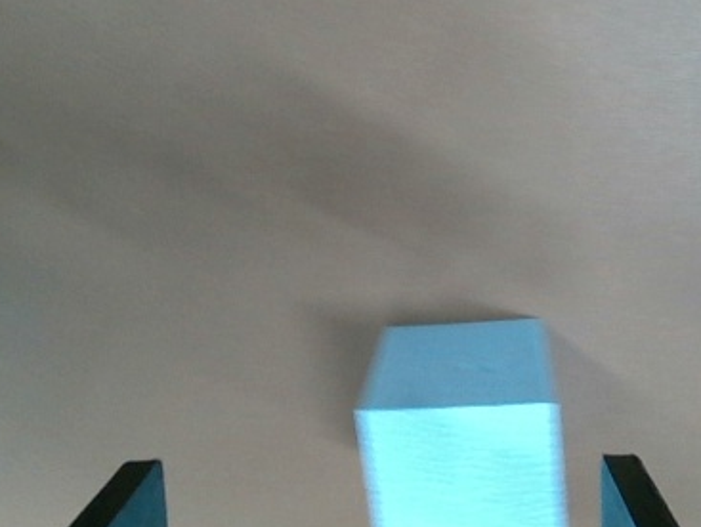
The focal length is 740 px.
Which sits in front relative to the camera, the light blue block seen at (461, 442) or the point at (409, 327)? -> The light blue block seen at (461, 442)
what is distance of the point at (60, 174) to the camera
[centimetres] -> Roughly 29.0 cm
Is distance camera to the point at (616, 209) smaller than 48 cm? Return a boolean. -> True
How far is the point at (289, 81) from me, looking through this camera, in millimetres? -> Roughly 261 mm
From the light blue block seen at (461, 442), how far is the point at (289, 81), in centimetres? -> Roughly 13.6 cm
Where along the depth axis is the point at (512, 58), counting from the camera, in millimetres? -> Roughly 243 mm
